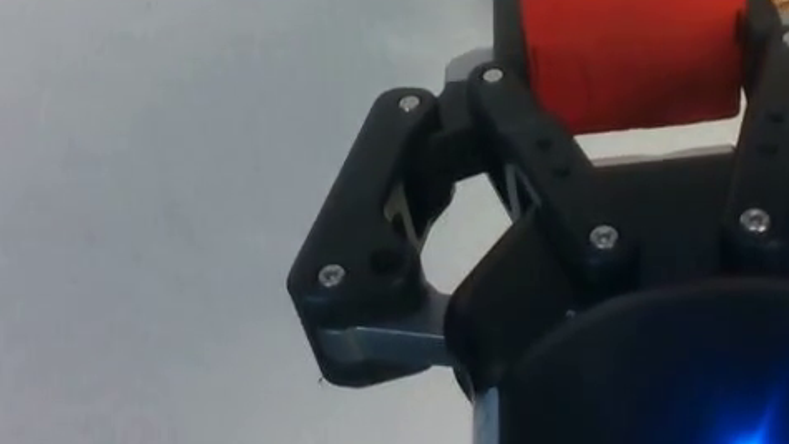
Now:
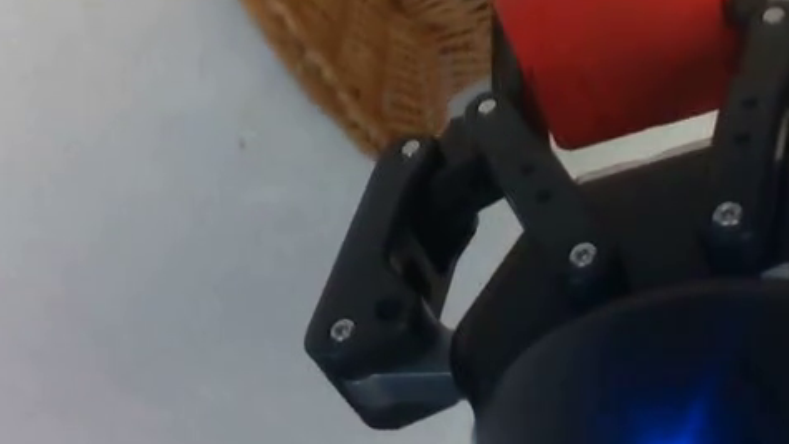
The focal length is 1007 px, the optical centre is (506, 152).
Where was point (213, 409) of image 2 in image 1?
[252, 268]
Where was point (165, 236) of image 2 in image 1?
[278, 69]
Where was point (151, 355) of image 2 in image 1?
[213, 195]
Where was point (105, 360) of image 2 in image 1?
[163, 190]
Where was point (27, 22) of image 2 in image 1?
out of view
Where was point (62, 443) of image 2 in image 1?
[78, 274]
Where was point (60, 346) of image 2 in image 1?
[121, 166]
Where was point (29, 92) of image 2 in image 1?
out of view
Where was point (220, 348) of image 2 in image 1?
[285, 203]
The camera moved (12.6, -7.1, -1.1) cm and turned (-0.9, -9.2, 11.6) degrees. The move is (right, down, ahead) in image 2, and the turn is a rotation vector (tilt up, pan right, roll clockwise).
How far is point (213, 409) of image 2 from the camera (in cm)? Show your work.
Same point in image 1: (252, 268)
Lens distortion: small
Without the rotation = (252, 268) rotated by (0.9, 9.2, -11.6) degrees = (444, 281)
Shift in x = 444 - 213 = 231 px
Pixels from centre = 444 - 506 = -62 px
Depth = (focal length * move right - pixels from centre * move ahead) / shift = (1007 * 12.6 - (-62) * (-1.1)) / 231 = (12688.2 - 68.2) / 231 = 12620 / 231 = 54.6 cm
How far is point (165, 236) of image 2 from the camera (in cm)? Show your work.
Same point in image 1: (278, 69)
Lens distortion: small
Without the rotation = (278, 69) rotated by (0.9, 9.2, -11.6) degrees = (429, 86)
Shift in x = 429 - 165 = 264 px
Pixels from centre = 429 - 506 = -77 px
Depth = (focal length * move right - pixels from centre * move ahead) / shift = (1007 * 12.6 - (-77) * (-1.1)) / 264 = (12688.2 - 84.7) / 264 = 12603.5 / 264 = 47.7 cm
